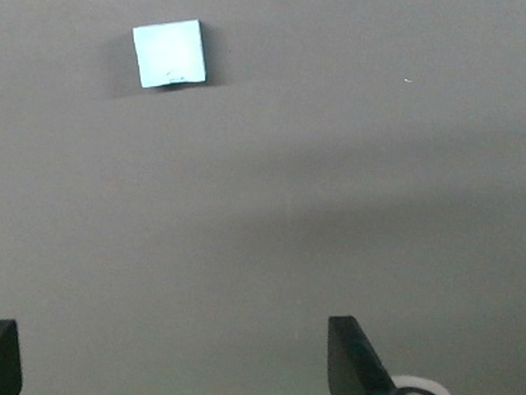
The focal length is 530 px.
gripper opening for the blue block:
6.0 cm
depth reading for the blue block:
50.5 cm
